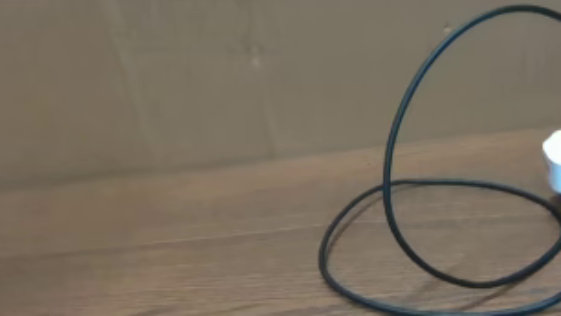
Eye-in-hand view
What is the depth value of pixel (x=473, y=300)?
38.0cm
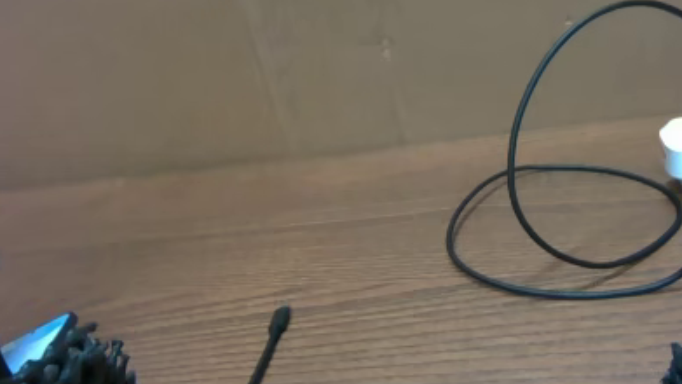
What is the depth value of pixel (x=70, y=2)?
71.4cm
